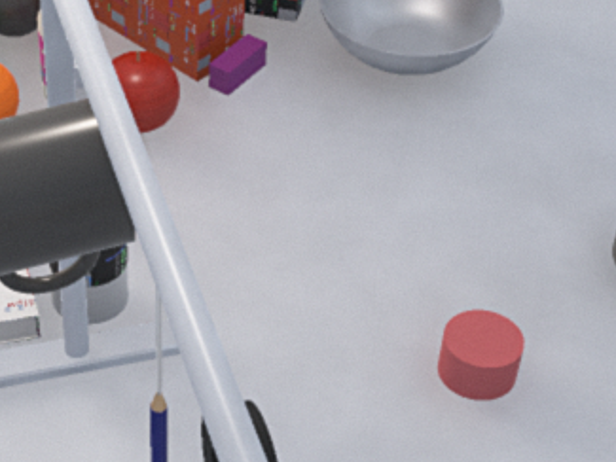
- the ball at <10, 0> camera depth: 1.34 meters.
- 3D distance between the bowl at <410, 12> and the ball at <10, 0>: 0.38 meters.
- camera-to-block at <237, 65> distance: 1.33 meters.
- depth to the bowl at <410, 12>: 1.44 meters.
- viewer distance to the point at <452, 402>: 1.09 meters.
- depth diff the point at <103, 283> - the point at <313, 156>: -0.19 meters.
